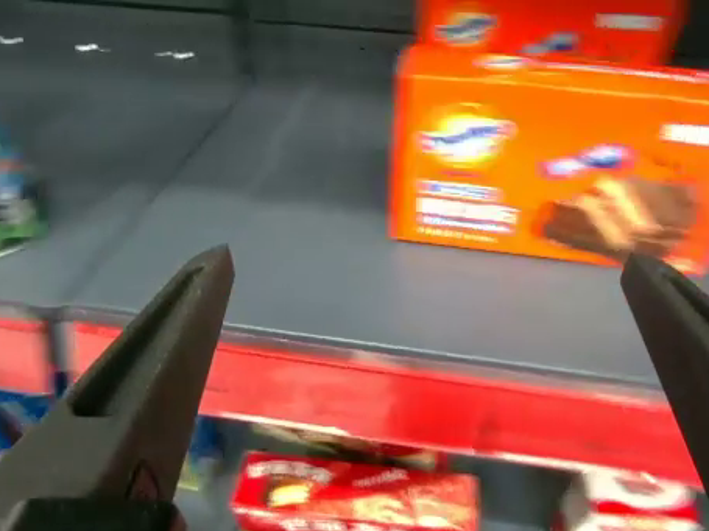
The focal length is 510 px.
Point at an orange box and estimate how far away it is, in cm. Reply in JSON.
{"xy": [578, 162], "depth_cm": 26.6}
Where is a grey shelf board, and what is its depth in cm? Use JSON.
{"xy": [278, 192], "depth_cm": 35.3}
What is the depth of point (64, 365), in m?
0.269
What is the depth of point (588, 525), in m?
0.502
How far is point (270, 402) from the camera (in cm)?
26.1
